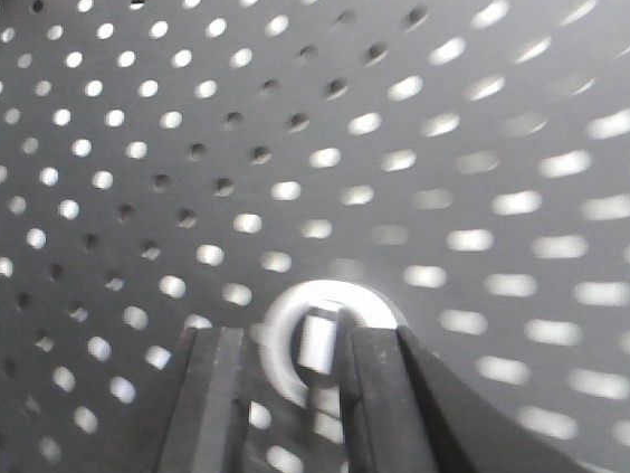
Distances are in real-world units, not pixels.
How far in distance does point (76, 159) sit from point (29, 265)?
1.58 inches

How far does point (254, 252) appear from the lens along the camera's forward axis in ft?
0.551

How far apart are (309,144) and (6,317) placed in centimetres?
12.2

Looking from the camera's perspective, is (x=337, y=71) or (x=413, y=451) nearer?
(x=413, y=451)

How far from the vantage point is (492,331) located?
148 mm

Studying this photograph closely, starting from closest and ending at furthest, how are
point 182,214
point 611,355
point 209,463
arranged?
point 209,463 → point 611,355 → point 182,214

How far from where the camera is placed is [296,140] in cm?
16.6

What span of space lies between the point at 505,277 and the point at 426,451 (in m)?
0.079

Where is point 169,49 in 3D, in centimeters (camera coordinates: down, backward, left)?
(-6.2, -18.0, 4.8)

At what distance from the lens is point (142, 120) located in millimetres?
183

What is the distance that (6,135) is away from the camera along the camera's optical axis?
0.641 feet

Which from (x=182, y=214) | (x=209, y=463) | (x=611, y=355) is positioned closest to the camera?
(x=209, y=463)

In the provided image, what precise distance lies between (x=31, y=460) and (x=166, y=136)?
11.6 centimetres

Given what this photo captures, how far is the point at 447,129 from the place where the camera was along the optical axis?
153 millimetres

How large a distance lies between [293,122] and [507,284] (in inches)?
3.01

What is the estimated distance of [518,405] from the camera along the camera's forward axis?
146 mm

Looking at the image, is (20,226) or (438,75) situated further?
(20,226)

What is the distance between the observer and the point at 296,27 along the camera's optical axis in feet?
0.545

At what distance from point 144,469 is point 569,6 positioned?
0.475 feet

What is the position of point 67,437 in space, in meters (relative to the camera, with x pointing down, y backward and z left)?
(0.065, -0.181, 0.080)

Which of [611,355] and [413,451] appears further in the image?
[611,355]

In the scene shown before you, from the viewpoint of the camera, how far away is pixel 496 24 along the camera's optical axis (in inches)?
5.88

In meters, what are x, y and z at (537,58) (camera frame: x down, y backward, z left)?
(-0.047, -0.146, -0.058)
